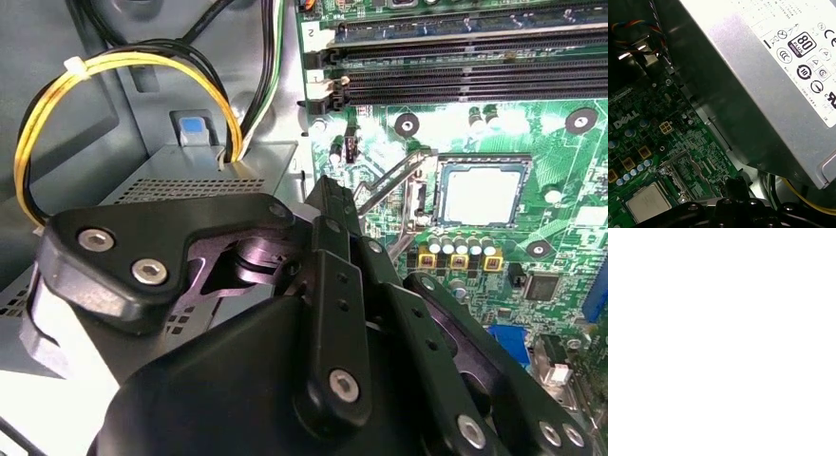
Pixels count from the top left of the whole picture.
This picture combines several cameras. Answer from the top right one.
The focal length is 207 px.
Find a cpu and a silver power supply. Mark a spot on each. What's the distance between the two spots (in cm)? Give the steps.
Cpu: pixel (648, 203), depth ≈ 19.4 cm
Silver power supply: pixel (791, 66), depth ≈ 8.9 cm
Offset across the image ≈ 14.9 cm
Depth offset = 19.4 - 8.9 = 10.5 cm
Total distance = √(offset across the image² + depth offset²) = √(14.9² + 10.5²) = 18.2 cm
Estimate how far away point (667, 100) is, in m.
0.22
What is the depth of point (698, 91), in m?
0.19
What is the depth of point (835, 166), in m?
0.08
